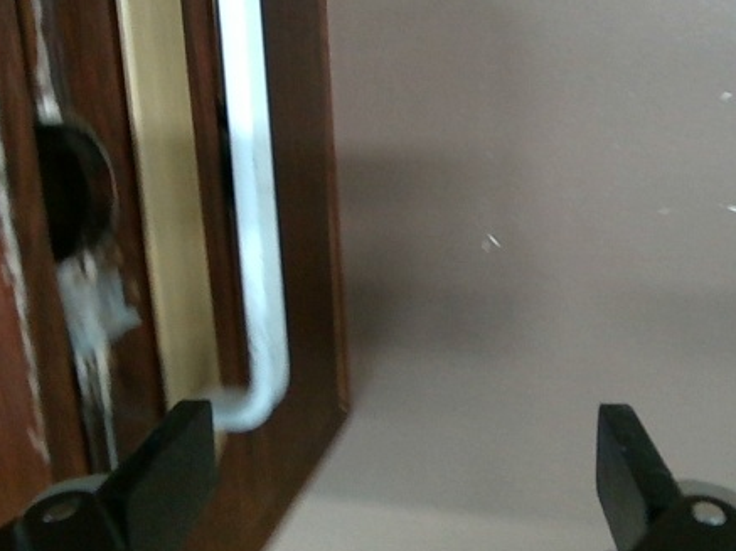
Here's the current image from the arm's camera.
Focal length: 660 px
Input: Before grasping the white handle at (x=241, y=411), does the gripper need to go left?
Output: Yes.
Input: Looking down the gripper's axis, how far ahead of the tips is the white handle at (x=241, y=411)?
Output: Approximately 3.9 centimeters.
